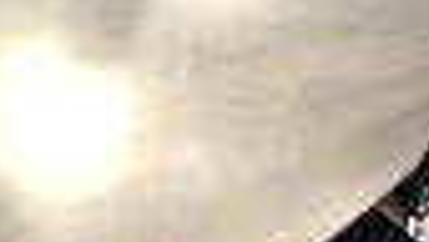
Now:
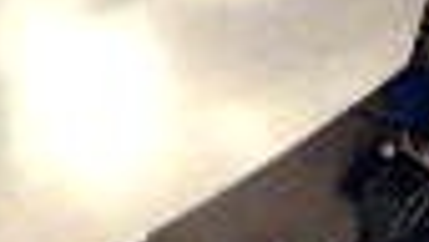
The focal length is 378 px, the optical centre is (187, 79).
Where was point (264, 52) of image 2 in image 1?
[347, 172]
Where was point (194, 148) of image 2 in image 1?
[290, 239]
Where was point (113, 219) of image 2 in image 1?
out of view
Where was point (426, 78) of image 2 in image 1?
hidden
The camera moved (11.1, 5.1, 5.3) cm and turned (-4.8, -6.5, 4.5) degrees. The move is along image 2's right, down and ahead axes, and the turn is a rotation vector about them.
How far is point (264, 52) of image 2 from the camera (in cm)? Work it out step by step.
Match in image 1: (347, 172)
Lens distortion: too large to triangulate
Depth by eye ~ 20.0 cm
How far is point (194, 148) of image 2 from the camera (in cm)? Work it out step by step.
Match in image 1: (290, 239)
Lens distortion: too large to triangulate
Depth by eye ~ 20.9 cm
